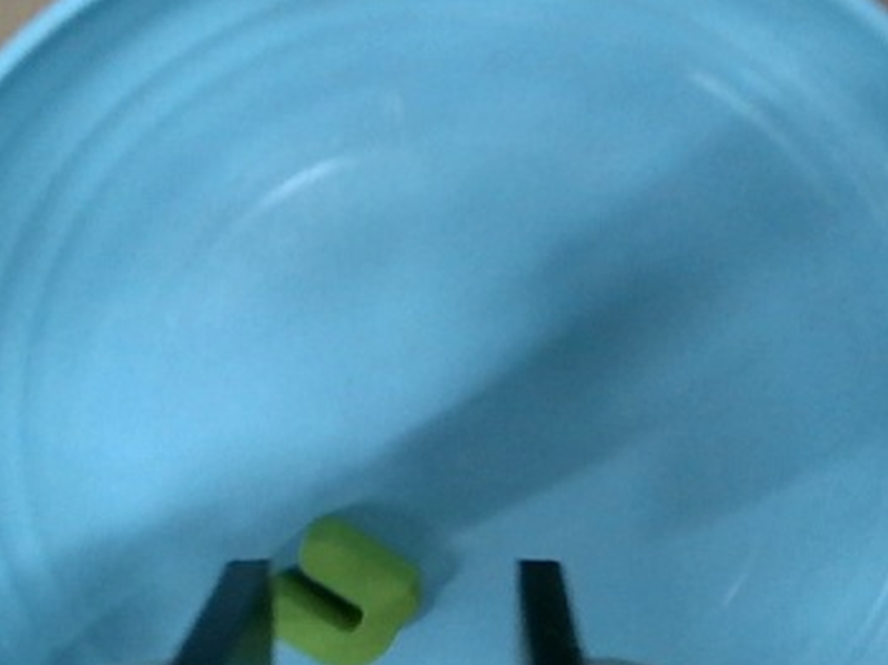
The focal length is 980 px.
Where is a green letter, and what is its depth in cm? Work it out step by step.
Location: (342, 590)
Edges: (307, 656), (379, 543)
Apparent size = sqrt((379 - 307)^2 + (656 - 543)^2) = 134 px
Physical size: about 2.4 cm
Distance from the camera = focal length * physical size / apparent size = 980 * 2.4 / 134 = 17.6 cm
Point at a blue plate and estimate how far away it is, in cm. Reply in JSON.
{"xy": [699, 284], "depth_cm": 16.7}
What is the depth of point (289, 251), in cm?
16.6
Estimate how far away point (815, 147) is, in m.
0.158
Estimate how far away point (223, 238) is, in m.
0.165
